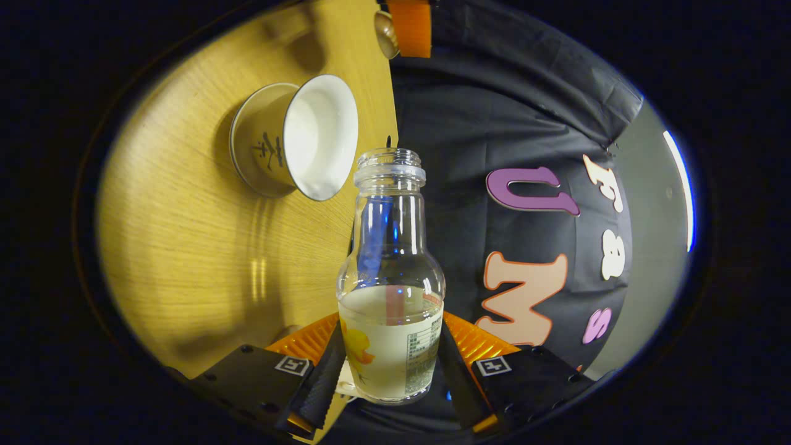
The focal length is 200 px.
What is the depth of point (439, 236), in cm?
58.4
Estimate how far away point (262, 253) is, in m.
0.159
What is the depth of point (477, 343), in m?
0.088
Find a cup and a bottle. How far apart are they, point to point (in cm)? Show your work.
Cup: at (279, 141), depth ≈ 8.8 cm
Bottle: at (391, 279), depth ≈ 9.2 cm
Gap in the image plane ≈ 10.7 cm
Depth gap = 9.2 - 8.8 = 0.4 cm
Total distance = √(gap in the image plane² + depth gap²) = √(10.7² + 0.4²) = 10.7 cm
